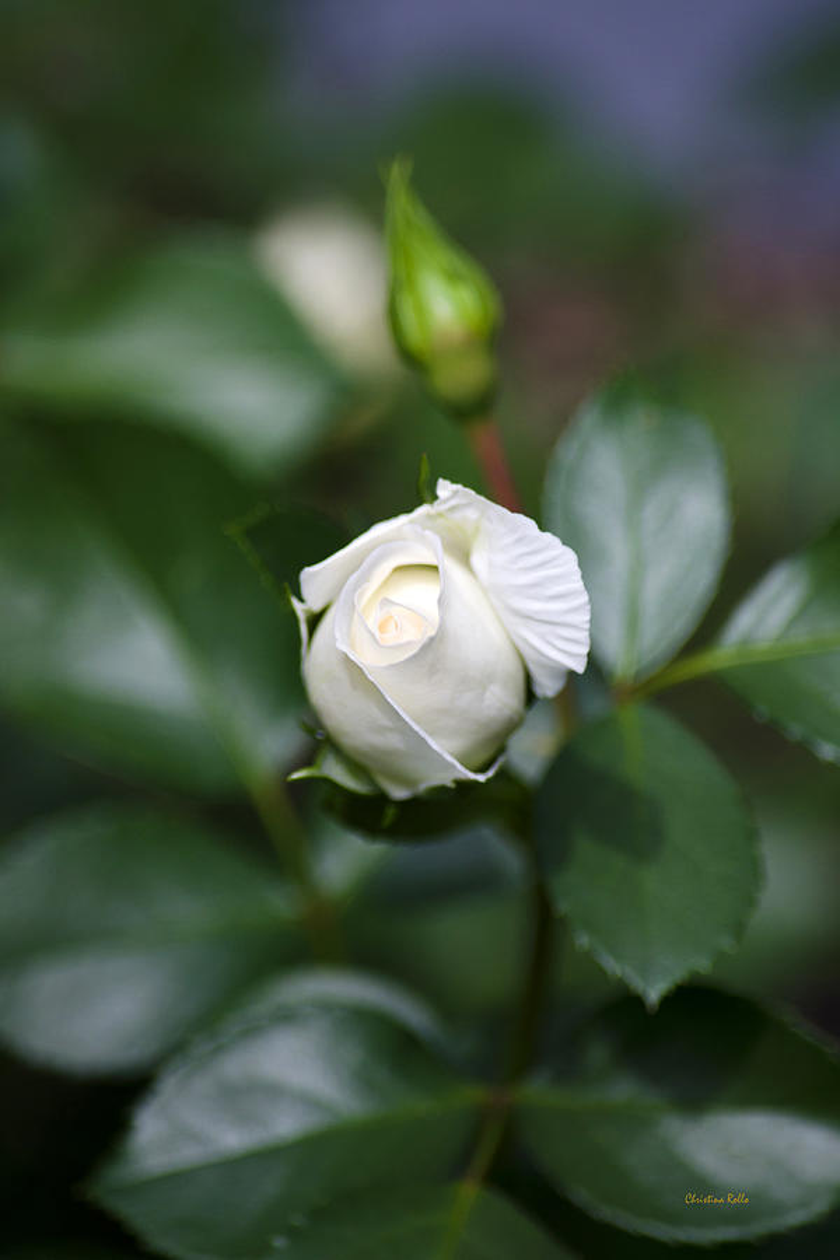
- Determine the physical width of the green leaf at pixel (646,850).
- For the green leaf at pixel (646,850), the width is 3.0 centimeters.
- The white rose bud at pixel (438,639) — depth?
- Seen from the camera, the white rose bud at pixel (438,639) lies at a depth of 19.6 centimeters.
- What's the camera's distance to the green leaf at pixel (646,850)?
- The distance between the lens and the green leaf at pixel (646,850) is 21.5 centimeters.
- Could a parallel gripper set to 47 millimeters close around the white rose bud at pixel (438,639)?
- yes
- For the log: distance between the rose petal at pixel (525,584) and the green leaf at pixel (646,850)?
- The distance separating the rose petal at pixel (525,584) and the green leaf at pixel (646,850) is roughly 3.6 centimeters.
